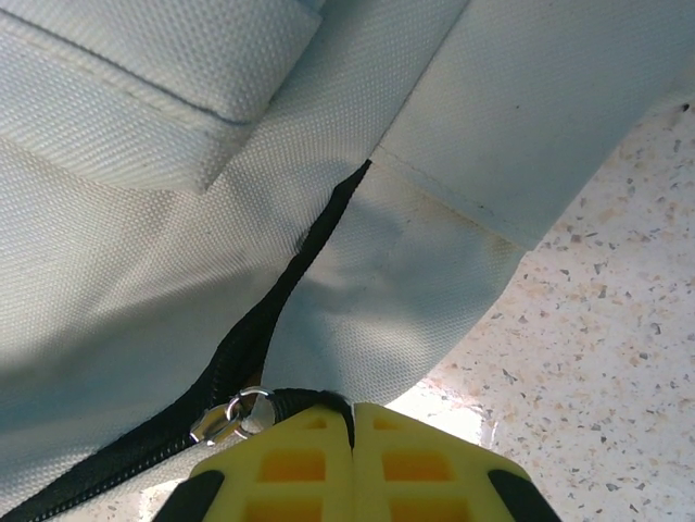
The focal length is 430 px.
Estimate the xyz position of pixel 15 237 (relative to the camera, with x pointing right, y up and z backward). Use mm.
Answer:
(-66, 5, -83)

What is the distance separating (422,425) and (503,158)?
58mm

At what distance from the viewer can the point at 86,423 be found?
0.10 m

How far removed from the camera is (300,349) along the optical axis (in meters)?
0.10

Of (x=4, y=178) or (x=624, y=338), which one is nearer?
(x=4, y=178)

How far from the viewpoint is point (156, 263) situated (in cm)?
9.3

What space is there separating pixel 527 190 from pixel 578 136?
1.5 centimetres

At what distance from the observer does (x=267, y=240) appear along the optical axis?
9.9cm

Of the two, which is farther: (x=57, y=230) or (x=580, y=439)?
(x=580, y=439)

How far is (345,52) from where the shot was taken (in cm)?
7.5

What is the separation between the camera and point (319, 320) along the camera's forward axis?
10.4 cm

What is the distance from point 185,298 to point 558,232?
0.386ft

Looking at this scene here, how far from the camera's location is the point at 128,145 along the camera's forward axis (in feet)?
0.21

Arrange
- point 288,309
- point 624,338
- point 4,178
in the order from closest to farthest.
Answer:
1. point 4,178
2. point 288,309
3. point 624,338

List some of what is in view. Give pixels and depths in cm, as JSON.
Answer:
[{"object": "silver zipper slider", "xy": [229, 415], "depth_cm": 9.4}]

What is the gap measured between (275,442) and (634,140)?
135 mm

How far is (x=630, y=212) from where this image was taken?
0.14 m

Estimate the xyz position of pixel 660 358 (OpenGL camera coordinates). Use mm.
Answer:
(108, -32, -145)
